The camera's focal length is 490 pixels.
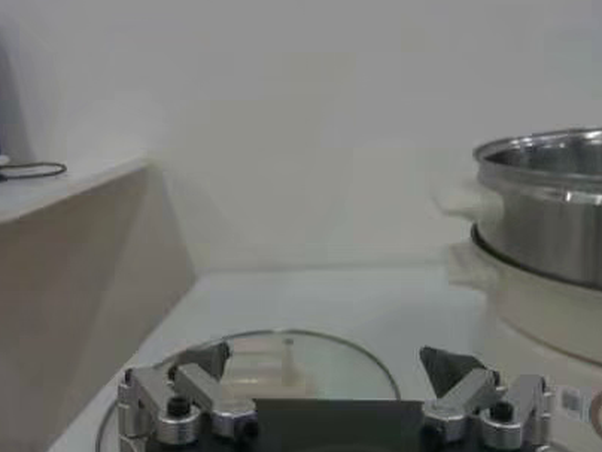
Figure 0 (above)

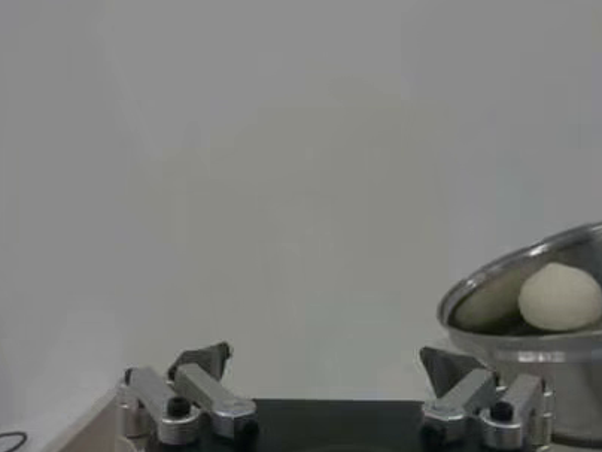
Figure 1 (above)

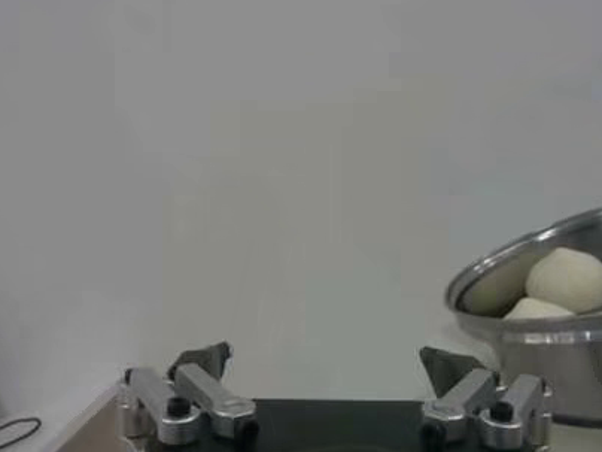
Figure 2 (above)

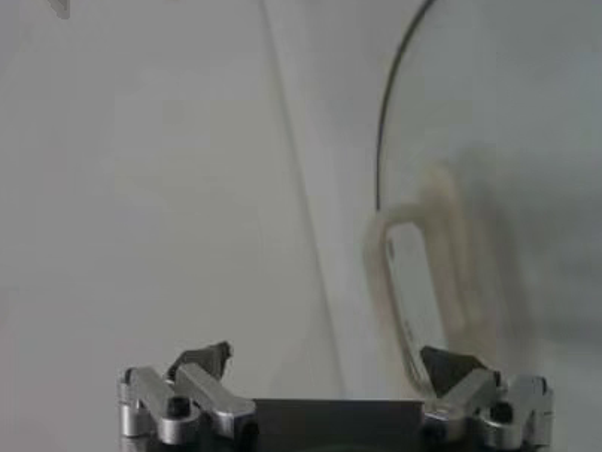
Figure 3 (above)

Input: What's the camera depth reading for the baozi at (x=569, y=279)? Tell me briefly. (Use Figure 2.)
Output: Roughly 47.6 centimetres.
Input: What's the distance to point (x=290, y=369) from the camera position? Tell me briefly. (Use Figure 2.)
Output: Roughly 75.1 centimetres.
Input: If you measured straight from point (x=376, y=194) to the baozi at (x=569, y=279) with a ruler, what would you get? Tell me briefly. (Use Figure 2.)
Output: Close to 31.3 centimetres.
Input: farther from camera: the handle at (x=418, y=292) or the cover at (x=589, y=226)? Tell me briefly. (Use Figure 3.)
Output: The handle is further away.
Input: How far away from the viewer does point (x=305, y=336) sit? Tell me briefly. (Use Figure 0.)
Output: It's 60.9 centimetres away.
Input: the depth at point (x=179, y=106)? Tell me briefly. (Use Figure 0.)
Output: Estimated at 79.2 centimetres.
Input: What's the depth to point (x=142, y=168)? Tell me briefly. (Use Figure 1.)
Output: Approximately 75.7 centimetres.
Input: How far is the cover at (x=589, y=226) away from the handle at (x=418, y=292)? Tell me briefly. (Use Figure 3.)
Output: About 16.7 centimetres, straight-line.
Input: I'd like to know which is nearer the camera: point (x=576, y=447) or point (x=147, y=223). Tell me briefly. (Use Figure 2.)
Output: Point (x=576, y=447), I think.
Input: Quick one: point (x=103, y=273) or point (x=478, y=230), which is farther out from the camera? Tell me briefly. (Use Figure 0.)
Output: I'd go with point (x=103, y=273).
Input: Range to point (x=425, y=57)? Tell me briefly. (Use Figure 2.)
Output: Somewhere near 71.6 centimetres.
